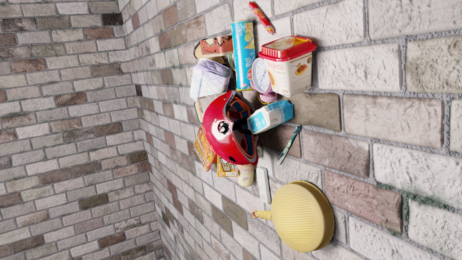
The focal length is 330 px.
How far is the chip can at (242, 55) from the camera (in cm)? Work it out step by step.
Edge pixels: (241, 20), (247, 90)
True size parallel to the image plane ≈ 22.0 cm
Apparent size = √((247 - 241)² + (90 - 20)²) = 70 px
Distance = focal length × true size / apparent size = 330 × 22.0 / 70 = 103.7 cm
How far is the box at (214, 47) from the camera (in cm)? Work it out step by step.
Edge pixels: (200, 48), (233, 44)
True size parallel to the image plane ≈ 11.0 cm
Apparent size = √((233 - 200)² + (48 - 44)²) = 33 px
Distance = focal length × true size / apparent size = 330 × 11.0 / 33 = 110.0 cm
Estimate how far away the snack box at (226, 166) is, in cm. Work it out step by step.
Edge pixels: (216, 169), (237, 169)
True size parallel to the image plane ≈ 7.9 cm
Apparent size = 237 - 216 = 21 px
Distance = focal length × true size / apparent size = 330 × 7.9 / 21 = 124.1 cm
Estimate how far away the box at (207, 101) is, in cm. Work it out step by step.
Edge pixels: (225, 92), (200, 123)
True size parallel to the image plane ≈ 14.0 cm
Apparent size = √((225 - 200)² + (123 - 92)²) = 40 px
Distance = focal length × true size / apparent size = 330 × 14.0 / 40 = 115.5 cm
